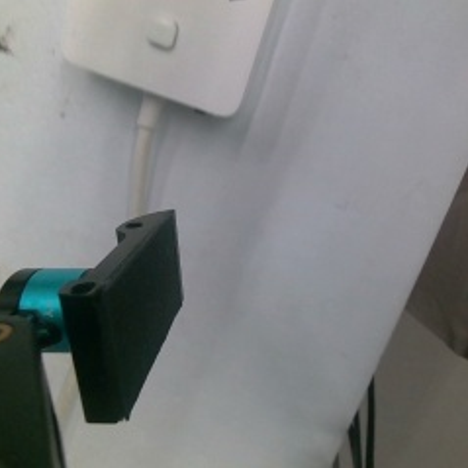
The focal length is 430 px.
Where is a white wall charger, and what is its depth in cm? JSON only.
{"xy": [173, 46], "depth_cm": 19.3}
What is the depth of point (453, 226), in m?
0.423
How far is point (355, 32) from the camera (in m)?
0.224
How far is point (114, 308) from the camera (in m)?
0.075
